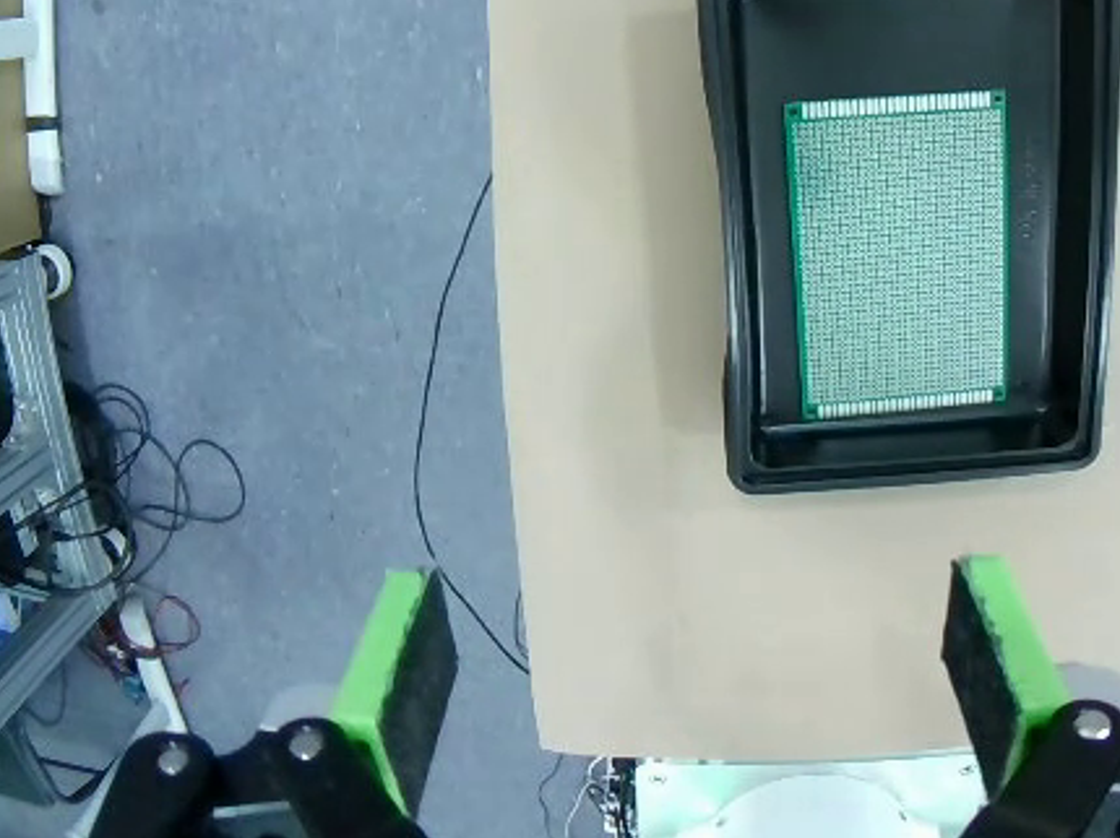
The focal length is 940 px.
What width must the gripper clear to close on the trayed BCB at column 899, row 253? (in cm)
7.8 cm

